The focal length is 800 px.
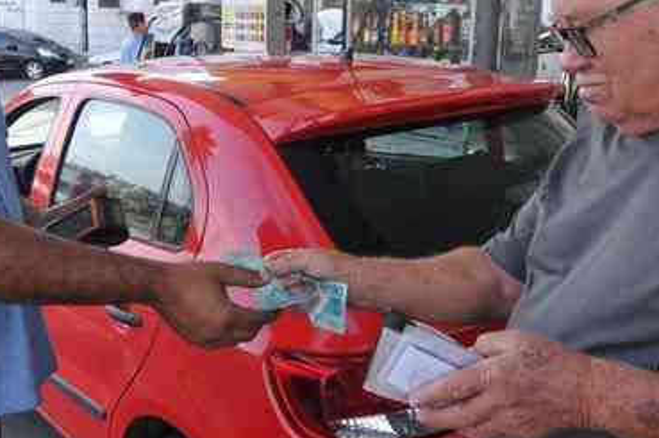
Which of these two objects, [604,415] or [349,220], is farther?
[349,220]

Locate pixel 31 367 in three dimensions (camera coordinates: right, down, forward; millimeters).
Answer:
(-560, 275, 1505)

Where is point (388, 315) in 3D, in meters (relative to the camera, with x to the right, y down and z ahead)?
(0.09, 0.15, 1.29)

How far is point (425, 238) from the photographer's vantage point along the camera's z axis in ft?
6.91

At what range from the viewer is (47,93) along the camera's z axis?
124 inches

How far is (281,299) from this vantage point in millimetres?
1601

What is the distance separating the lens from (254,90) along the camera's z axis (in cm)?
230

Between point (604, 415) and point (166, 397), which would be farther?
point (166, 397)

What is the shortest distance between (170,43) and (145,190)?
364 inches

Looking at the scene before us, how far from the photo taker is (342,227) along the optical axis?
1.98 m

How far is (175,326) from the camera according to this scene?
1.47 meters

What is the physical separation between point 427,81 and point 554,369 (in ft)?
4.97

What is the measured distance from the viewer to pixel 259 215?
200 cm

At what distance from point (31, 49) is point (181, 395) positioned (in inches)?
824

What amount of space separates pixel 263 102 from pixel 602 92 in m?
1.12

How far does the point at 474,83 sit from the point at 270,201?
88 centimetres

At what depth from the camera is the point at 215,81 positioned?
8.00ft

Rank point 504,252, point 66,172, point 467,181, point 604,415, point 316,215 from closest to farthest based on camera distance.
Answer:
point 604,415, point 504,252, point 316,215, point 467,181, point 66,172

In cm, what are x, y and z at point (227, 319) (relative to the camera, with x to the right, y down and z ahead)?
(-19, 18, 146)

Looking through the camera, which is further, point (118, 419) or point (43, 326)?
point (118, 419)

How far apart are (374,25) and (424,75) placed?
650 centimetres

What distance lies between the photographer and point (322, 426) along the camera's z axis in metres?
1.81

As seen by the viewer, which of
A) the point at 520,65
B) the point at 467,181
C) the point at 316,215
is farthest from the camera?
the point at 520,65
